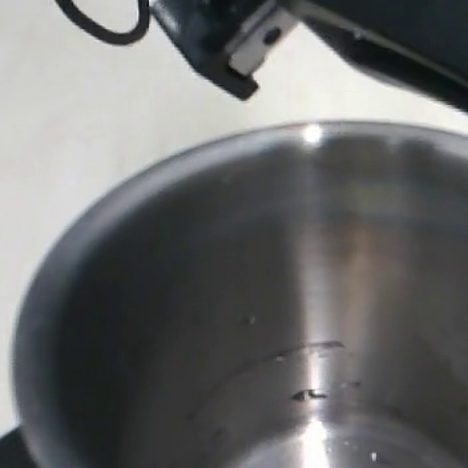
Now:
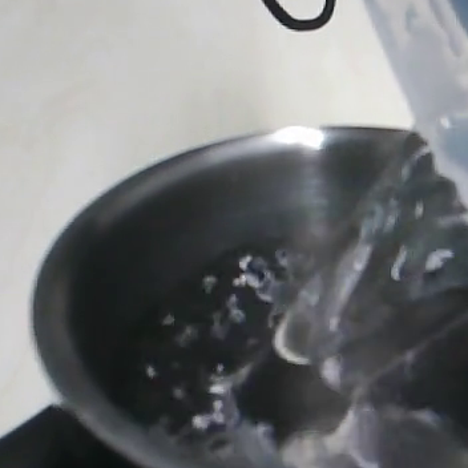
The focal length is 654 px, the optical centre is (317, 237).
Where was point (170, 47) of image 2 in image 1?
[148, 63]
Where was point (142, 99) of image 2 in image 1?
[126, 116]
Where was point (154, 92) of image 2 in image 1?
[137, 109]
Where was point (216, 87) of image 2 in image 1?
[194, 99]
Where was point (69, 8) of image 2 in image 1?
[48, 33]
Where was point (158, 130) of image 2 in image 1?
[143, 146]
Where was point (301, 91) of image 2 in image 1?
[275, 96]
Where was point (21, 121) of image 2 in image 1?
[14, 148]
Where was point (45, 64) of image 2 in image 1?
[31, 91]
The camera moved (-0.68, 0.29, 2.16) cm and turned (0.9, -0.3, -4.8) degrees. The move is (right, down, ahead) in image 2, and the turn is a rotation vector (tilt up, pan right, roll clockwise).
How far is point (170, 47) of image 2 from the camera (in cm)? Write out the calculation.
Same point in image 1: (148, 63)
Lens distortion: small
With the camera's turn undone = (148, 63) rotated by (-0.9, 0.3, 4.8) degrees = (167, 61)
Shift in y = 61 - 47 = 14 px
Pixels from centre = 61 - 237 = -176 px
Depth = (focal length * move down - pixels from centre * move ahead) / shift = (654 * 0.29 - (-176) * 2.16) / 14 = (189.66 - (-380.16)) / 14 = 569.82 / 14 = 40.7 cm
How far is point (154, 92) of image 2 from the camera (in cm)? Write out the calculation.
Same point in image 1: (137, 109)
Lens distortion: small
With the camera's turn undone = (137, 109) rotated by (-0.9, 0.3, 4.8) degrees = (152, 105)
Shift in y = 105 - 92 = 13 px
Pixels from centre = 105 - 237 = -132 px
Depth = (focal length * move down - pixels from centre * move ahead) / shift = (654 * 0.29 - (-132) * 2.16) / 13 = (189.66 - (-285.12)) / 13 = 474.78 / 13 = 36.5 cm
